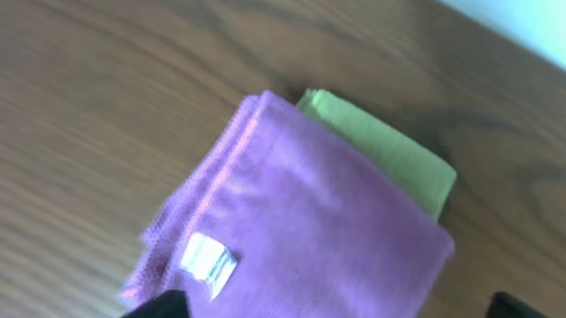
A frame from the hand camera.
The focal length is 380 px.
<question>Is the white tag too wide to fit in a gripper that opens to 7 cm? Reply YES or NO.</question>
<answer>NO</answer>
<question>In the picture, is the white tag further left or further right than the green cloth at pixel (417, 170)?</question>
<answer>left</answer>
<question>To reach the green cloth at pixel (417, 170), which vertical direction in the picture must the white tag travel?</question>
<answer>up</answer>
